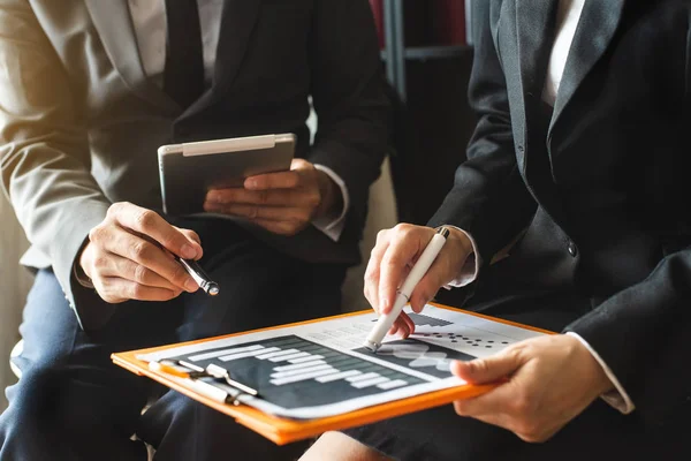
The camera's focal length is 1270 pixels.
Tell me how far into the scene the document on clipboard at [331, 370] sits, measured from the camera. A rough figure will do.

About 96 centimeters

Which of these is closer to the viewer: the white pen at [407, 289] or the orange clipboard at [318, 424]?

The orange clipboard

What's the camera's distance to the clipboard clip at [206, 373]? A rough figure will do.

About 96 centimeters

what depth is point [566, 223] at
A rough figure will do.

About 113 centimeters

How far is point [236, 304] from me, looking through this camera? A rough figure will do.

About 133 centimeters

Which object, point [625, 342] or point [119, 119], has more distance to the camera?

Point [119, 119]

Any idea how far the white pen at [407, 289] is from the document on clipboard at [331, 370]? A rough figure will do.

About 12 centimeters

